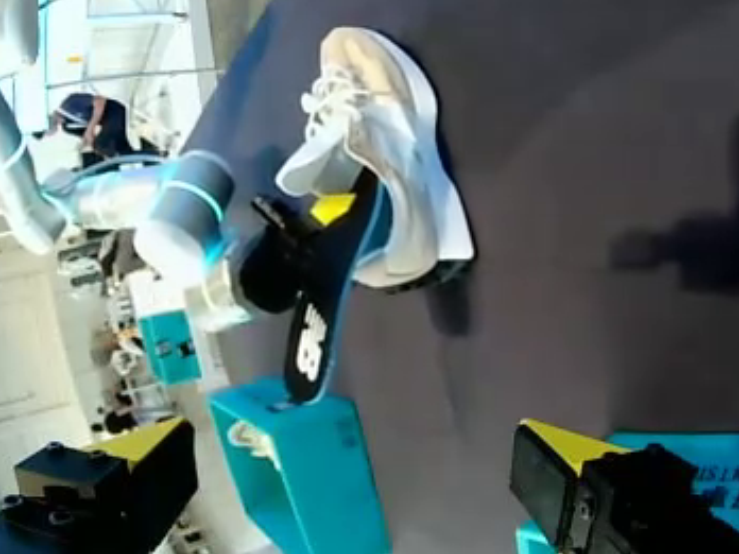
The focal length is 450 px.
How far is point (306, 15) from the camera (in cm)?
56.7
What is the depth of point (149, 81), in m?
3.87
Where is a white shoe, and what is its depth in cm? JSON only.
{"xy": [370, 109], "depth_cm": 39.8}
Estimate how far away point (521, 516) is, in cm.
40.7
